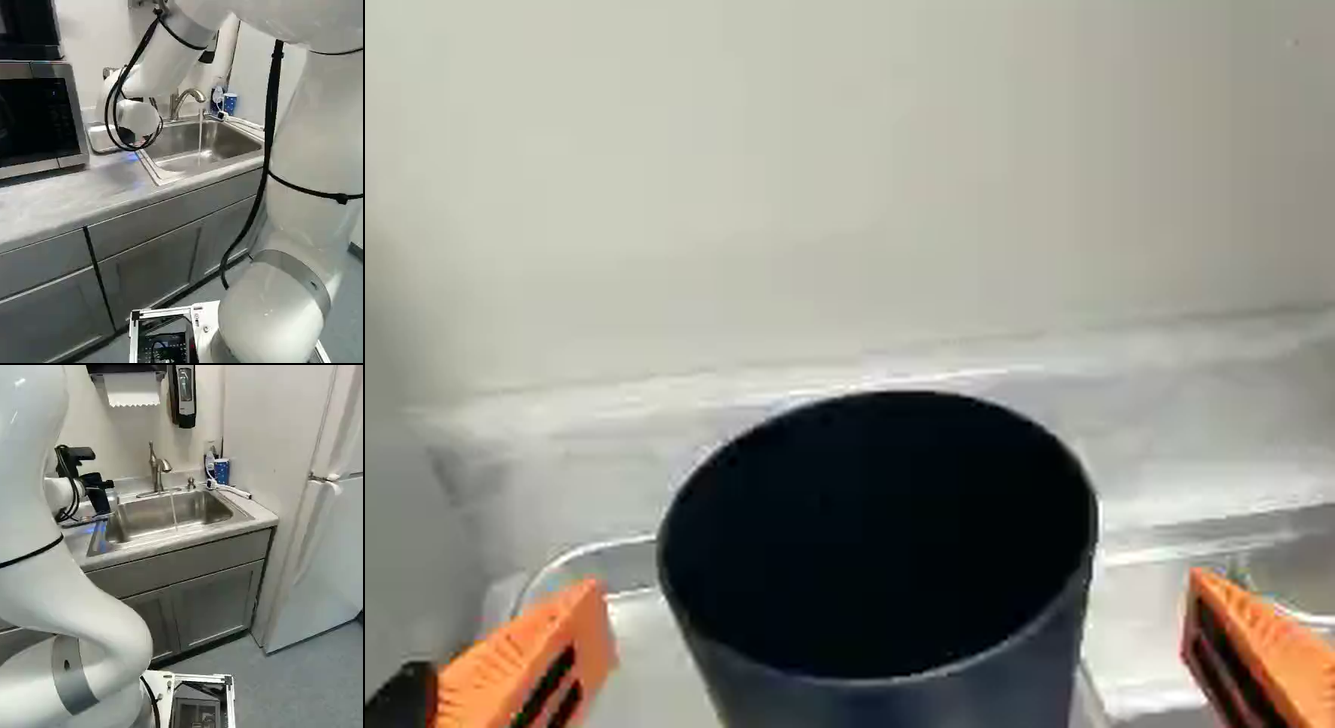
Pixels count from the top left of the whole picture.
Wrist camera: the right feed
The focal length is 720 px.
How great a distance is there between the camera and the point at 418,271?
0.345 meters

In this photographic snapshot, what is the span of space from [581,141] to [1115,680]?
32.5 centimetres

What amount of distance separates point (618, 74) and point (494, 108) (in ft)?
0.175

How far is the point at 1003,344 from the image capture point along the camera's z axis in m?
0.374

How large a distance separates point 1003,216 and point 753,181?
11.7 cm

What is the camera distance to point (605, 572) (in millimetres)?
370

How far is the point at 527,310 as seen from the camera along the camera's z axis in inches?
14.05

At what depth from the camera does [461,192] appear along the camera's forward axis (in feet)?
1.087

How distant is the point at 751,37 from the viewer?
0.311 metres

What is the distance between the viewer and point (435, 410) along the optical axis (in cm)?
36.6

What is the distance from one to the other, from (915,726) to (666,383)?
28.1 cm

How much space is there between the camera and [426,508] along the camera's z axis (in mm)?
308

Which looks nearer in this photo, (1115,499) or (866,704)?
(866,704)

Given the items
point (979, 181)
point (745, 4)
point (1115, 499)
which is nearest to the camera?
point (745, 4)

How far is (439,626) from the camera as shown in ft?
0.997

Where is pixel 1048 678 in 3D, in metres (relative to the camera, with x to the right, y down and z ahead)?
(0.035, 0.056, 0.123)

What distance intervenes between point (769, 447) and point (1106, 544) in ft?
0.843

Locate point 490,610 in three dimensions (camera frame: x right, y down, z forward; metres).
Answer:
(-0.168, 0.116, 0.341)

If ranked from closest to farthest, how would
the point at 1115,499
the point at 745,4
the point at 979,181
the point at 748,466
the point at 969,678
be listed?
the point at 969,678
the point at 748,466
the point at 745,4
the point at 979,181
the point at 1115,499

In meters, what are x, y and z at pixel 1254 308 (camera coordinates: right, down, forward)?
(0.217, -0.030, 0.381)

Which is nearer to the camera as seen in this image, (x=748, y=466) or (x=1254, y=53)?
(x=748, y=466)

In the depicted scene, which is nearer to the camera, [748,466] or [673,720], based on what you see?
[748,466]

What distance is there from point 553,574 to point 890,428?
0.829 ft
